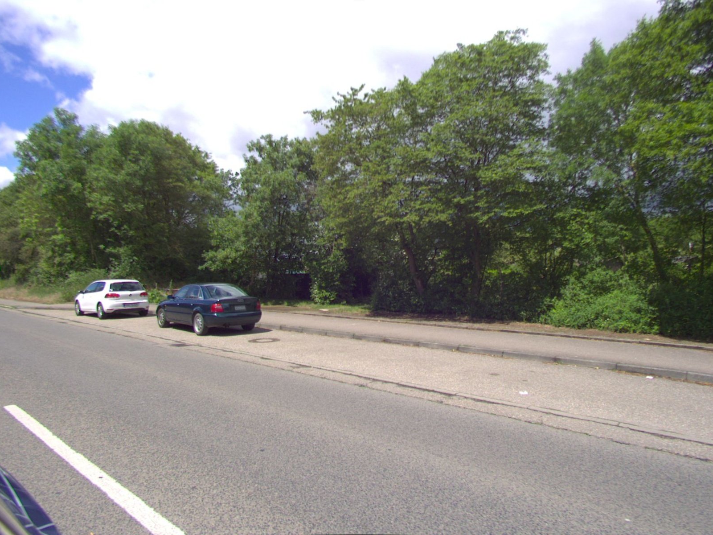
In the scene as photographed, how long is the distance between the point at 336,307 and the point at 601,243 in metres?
14.9

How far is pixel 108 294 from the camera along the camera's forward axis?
55.9 ft

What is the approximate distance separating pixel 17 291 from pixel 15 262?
7.52m

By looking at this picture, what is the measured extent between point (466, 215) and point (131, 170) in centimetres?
1978

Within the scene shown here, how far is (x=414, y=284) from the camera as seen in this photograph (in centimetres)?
2232

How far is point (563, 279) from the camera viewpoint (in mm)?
18709

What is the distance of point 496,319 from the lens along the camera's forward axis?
18936mm

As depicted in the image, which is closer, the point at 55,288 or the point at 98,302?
the point at 98,302

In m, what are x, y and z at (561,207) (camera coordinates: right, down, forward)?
(9.05, -2.57, 19.49)

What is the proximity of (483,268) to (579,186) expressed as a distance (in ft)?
17.9

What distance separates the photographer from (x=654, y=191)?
15.3m

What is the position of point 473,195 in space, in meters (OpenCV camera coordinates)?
(5.29, -3.16, 19.91)

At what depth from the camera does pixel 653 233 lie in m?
16.3

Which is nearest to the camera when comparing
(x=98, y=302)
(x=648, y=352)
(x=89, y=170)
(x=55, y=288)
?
(x=648, y=352)

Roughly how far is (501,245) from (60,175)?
1004 inches

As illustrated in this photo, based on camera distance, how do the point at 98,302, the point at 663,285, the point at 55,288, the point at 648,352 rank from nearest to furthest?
the point at 648,352 → the point at 663,285 → the point at 98,302 → the point at 55,288

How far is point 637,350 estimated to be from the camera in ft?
27.6

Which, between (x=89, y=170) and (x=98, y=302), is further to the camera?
(x=89, y=170)

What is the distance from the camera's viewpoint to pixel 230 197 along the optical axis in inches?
1637

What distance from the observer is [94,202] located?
1135 inches

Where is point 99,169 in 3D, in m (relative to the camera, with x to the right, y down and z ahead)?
(-15.73, -5.84, 27.42)

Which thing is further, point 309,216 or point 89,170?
point 309,216

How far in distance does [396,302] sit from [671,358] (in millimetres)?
15523
